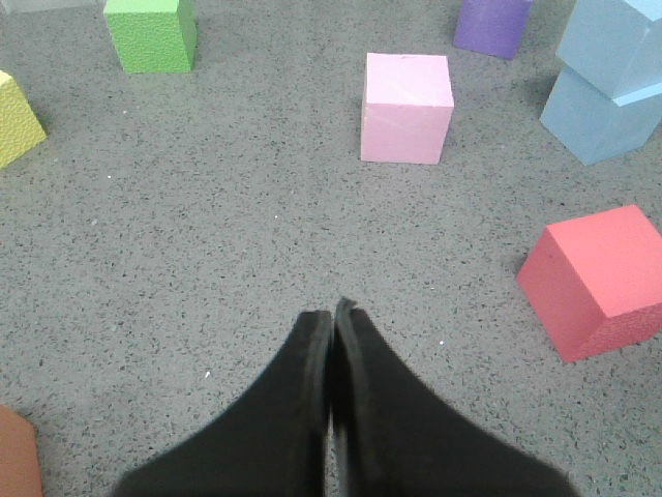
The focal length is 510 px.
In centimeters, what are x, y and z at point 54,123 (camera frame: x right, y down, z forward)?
(-23.1, -8.5, 42.6)

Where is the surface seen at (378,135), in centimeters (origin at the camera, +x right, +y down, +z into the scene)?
(3.5, -6.8, 38.3)

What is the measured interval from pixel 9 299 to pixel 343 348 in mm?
307

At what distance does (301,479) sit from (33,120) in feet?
1.385

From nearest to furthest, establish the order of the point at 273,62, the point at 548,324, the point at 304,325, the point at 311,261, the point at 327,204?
1. the point at 304,325
2. the point at 548,324
3. the point at 311,261
4. the point at 327,204
5. the point at 273,62

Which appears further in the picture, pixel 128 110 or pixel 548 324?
pixel 128 110

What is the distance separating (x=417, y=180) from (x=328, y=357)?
30.2cm

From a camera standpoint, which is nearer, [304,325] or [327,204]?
[304,325]

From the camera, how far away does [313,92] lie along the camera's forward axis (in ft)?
1.499

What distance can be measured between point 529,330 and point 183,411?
0.696 feet

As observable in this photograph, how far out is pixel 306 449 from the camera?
67mm

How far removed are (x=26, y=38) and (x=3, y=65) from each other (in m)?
0.044

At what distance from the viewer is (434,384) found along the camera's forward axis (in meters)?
0.297

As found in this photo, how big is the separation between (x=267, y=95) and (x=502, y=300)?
266mm

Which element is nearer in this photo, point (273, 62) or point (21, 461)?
point (21, 461)

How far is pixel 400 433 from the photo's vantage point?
6.8cm

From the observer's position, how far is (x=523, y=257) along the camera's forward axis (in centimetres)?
35.2

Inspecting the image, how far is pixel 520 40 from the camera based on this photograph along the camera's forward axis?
0.509 m

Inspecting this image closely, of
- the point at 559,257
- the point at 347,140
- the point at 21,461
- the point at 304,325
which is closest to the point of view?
the point at 304,325

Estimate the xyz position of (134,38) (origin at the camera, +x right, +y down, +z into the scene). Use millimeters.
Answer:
(-170, -161, 440)

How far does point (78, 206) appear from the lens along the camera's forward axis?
1.223 feet

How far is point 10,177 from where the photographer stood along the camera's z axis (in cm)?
39.0

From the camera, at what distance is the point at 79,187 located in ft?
1.260
